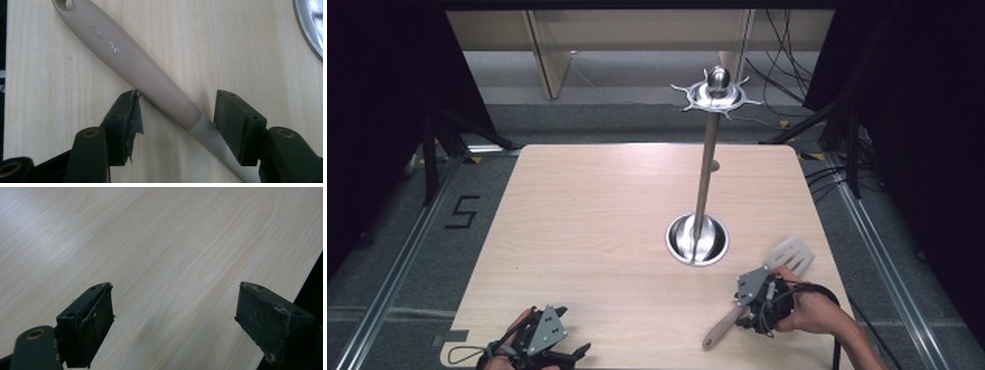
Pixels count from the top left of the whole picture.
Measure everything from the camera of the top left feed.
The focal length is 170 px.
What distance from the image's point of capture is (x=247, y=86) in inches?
4.82

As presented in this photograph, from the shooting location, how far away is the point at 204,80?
0.123 m

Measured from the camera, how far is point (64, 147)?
0.367ft

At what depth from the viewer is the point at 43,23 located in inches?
4.60

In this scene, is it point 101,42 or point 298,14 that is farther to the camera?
point 298,14

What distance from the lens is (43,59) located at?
0.115 metres

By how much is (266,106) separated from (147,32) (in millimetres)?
103

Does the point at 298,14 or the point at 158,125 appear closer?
the point at 158,125

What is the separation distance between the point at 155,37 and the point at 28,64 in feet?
0.298

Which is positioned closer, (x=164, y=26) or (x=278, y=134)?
(x=278, y=134)

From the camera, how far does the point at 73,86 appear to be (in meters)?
0.116

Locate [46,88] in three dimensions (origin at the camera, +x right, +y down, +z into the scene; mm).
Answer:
(-80, -2, 114)

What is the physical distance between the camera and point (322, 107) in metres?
0.126

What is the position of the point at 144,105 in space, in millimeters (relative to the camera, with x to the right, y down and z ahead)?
(-10, 8, 99)

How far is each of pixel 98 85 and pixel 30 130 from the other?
53mm

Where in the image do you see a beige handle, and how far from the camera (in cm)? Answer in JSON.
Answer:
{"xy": [126, 57], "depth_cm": 10.2}

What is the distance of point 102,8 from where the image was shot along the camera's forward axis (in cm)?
12.0

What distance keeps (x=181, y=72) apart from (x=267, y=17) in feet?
0.262
